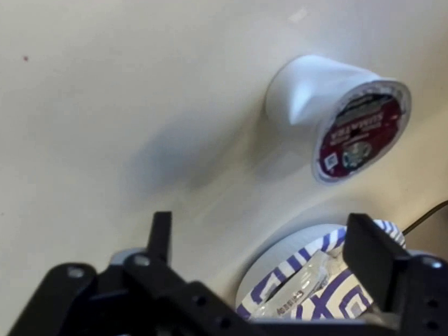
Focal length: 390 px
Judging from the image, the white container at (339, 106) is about 6.0 cm long.
